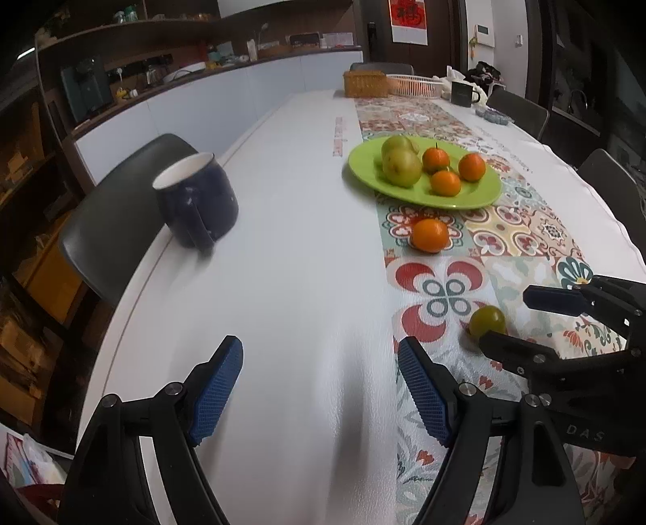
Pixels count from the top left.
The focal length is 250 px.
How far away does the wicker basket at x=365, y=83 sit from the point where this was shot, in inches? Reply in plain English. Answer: The wicker basket at x=365, y=83 lies at roughly 27.0in from the camera.
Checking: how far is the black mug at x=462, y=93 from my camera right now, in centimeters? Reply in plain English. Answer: From the lens, the black mug at x=462, y=93 is about 61.7cm away.
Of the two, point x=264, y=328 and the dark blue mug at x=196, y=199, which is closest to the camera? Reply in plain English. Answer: Of point x=264, y=328 and the dark blue mug at x=196, y=199, the shallower in depth is point x=264, y=328.
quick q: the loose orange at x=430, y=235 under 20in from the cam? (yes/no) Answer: yes
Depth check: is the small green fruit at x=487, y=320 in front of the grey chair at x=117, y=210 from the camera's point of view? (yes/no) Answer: yes
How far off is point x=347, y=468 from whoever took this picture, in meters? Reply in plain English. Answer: The camera sees point x=347, y=468 at a depth of 0.117m.
